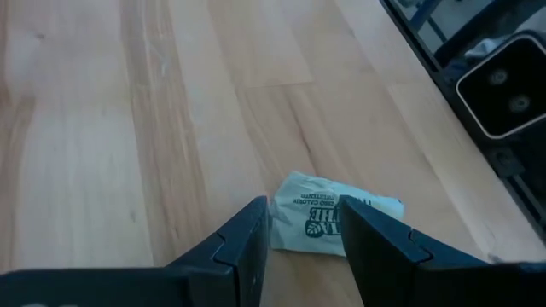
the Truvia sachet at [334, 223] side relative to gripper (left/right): right
